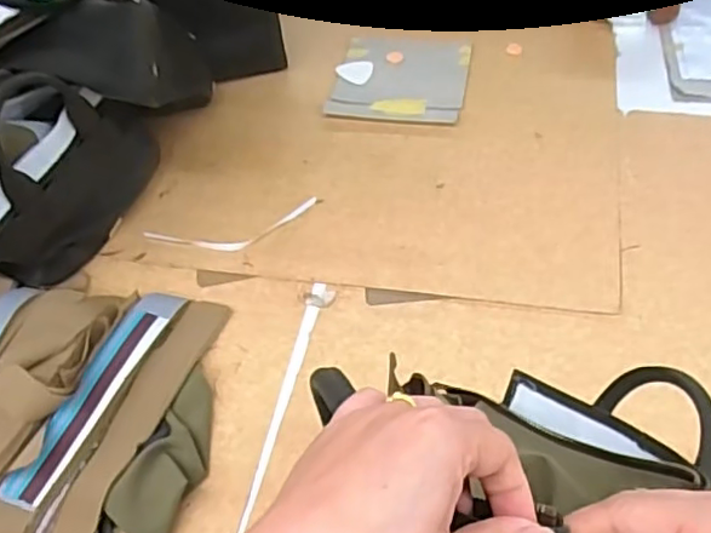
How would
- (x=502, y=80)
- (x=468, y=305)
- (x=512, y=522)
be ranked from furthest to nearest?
1. (x=502, y=80)
2. (x=468, y=305)
3. (x=512, y=522)

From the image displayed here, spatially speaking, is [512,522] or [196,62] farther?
[196,62]

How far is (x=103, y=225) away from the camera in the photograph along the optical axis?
81.4 centimetres

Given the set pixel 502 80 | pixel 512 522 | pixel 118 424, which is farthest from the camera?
pixel 502 80

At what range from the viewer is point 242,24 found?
93.4 centimetres

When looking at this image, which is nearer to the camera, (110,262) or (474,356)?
(474,356)

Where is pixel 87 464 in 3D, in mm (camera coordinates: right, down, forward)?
(-238, 176, 640)

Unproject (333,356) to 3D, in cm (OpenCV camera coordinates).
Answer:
(-2.2, 9.1, 70.8)

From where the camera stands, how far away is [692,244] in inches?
29.32

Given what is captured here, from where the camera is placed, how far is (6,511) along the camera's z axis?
606mm

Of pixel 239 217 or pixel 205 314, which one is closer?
pixel 205 314

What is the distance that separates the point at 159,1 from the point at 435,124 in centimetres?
37.4

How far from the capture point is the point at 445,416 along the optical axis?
26.0 centimetres

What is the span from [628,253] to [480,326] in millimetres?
188

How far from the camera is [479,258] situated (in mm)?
762

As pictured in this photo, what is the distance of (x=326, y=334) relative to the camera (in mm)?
725

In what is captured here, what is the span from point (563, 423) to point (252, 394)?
323mm

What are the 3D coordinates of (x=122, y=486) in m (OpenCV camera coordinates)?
(-0.200, 0.190, 0.620)

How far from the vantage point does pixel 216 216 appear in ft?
2.765

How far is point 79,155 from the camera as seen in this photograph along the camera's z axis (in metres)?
0.761

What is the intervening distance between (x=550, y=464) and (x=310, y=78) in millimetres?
682

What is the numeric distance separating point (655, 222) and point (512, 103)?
0.252 metres

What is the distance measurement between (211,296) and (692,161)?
58.4cm
